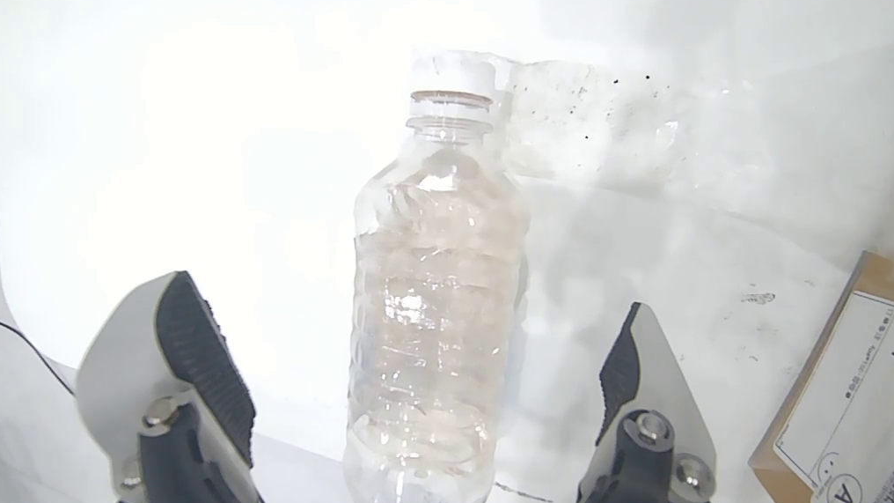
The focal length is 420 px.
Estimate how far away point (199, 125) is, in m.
0.209
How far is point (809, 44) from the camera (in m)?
0.145
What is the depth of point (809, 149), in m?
0.155
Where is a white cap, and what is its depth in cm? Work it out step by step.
Location: (452, 70)
Opposite edges: (413, 69), (494, 77)
Size in the image = √((494 - 413)² + (77 - 69)²) = 81 px
True size ≈ 2.8 cm
Depth = focal length × true size / size in the image = 420 × 2.8 / 81 = 14.5 cm
